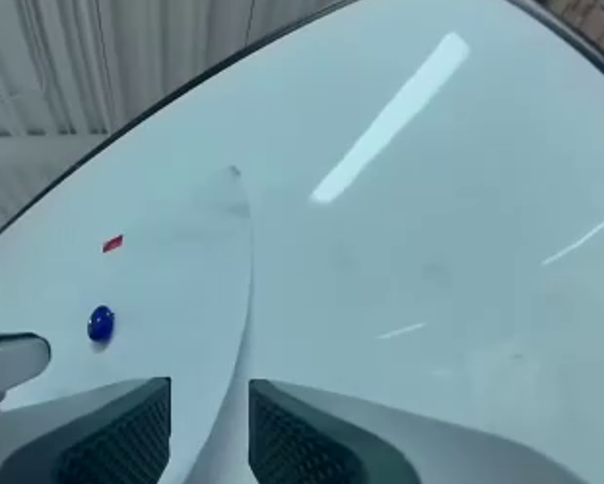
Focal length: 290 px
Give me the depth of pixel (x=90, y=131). The depth is 148.8 centimetres.
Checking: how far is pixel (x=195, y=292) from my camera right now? Close to 17.8 centimetres.
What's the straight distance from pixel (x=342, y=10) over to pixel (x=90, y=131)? Just about 191.9 centimetres.
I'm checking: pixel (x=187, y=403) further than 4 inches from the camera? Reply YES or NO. YES.
